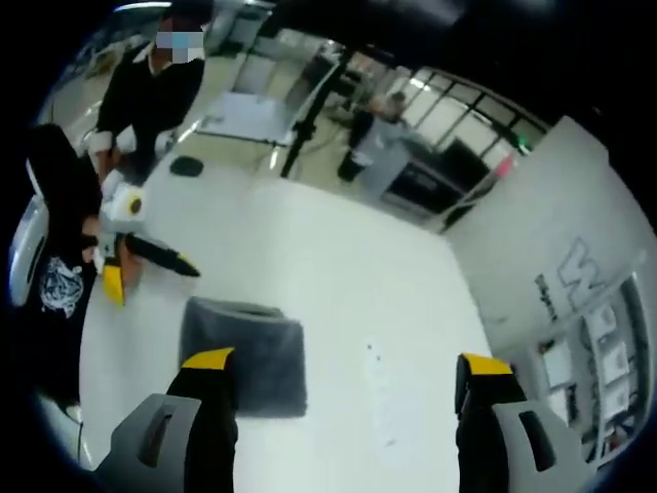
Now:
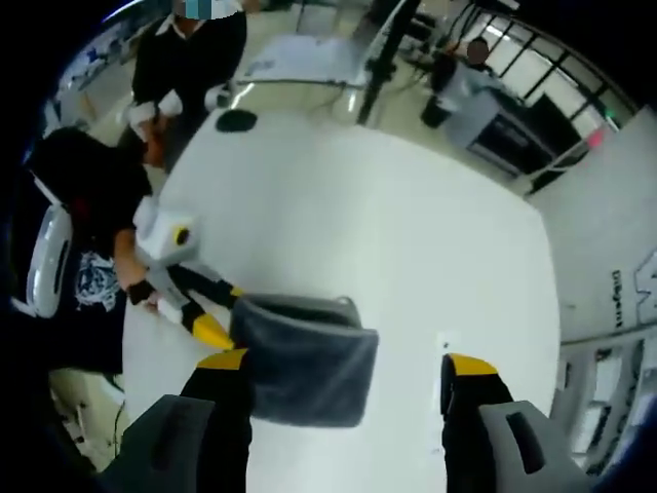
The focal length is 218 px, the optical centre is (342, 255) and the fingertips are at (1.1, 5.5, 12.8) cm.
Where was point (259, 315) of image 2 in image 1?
[208, 310]
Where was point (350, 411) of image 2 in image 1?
[296, 402]
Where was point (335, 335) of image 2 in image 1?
[273, 328]
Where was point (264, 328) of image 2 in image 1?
[212, 320]
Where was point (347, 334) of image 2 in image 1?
[282, 326]
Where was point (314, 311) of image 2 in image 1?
[254, 314]
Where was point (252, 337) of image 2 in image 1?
[202, 330]
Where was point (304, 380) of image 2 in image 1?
[249, 372]
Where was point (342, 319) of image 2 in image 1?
[276, 316]
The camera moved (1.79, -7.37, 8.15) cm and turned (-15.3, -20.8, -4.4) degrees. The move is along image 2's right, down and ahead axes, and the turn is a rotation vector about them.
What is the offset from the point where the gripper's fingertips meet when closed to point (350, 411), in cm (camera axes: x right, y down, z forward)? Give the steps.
Same point in image 1: (296, 402)
Lens distortion: too large to triangulate
Estimated depth ≈ 22.4 cm
Right of the camera ≈ 1.0 cm
Down from the camera ≈ 19.7 cm
Offset = (right, down, depth) - fingertips = (1.0, 19.7, 22.4) - (1.1, 5.5, 12.8) = (-0.1, 14.2, 9.6) cm
Between the fingers? no
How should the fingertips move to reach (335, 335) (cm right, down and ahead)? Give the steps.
Same point in image 1: (273, 328)
Lens distortion: small
With the camera's turn undone = (273, 328) rotated by (15.3, 20.8, 4.4) degrees = (353, 263)
Parallax in y = 263 - 335 = -72 px
Pixels from centre = 263 - 255 = 8 px
Depth = (focal length * move down - pixels from centre * move ahead) / parallax = (218 * (-7.37) - 8 * 8.15) / (-72) = (-1606.66 - 65.2) / (-72) = -1671.86 / (-72) = 23.2 cm
Right of the camera ≈ -0.8 cm
Down from the camera ≈ 9.0 cm
Offset = (right, down, depth) - fingertips = (-0.8, 9.0, 23.2) - (1.1, 5.5, 12.8) = (-1.9, 3.5, 10.4) cm
Between the fingers? no
